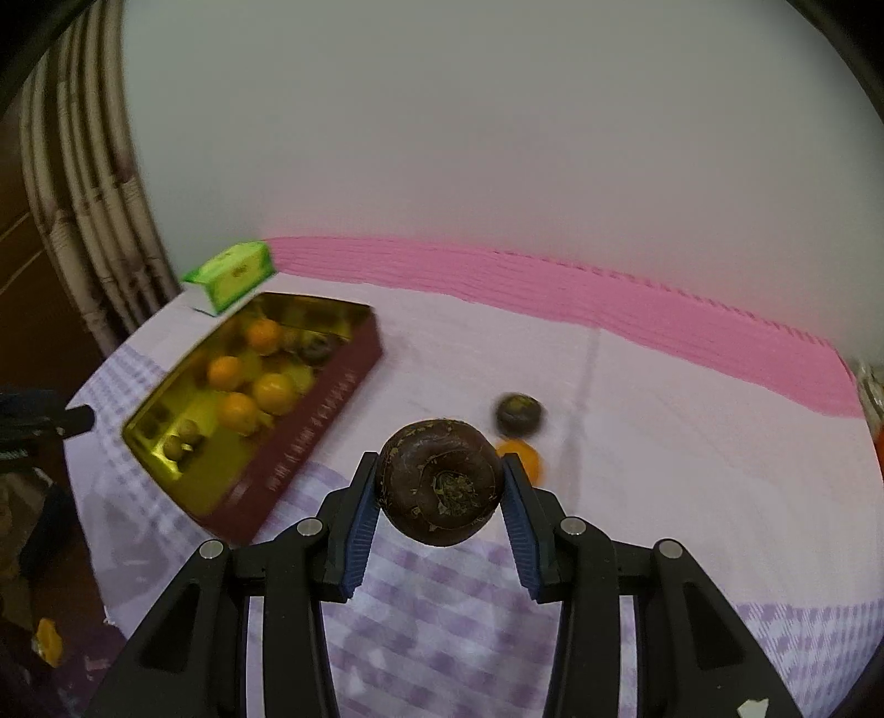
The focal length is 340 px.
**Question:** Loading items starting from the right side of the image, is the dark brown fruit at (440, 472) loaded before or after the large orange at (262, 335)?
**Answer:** Before.

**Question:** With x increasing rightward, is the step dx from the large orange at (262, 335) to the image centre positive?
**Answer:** Yes.

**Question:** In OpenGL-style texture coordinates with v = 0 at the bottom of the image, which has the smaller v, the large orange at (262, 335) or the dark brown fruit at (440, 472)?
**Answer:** The dark brown fruit.

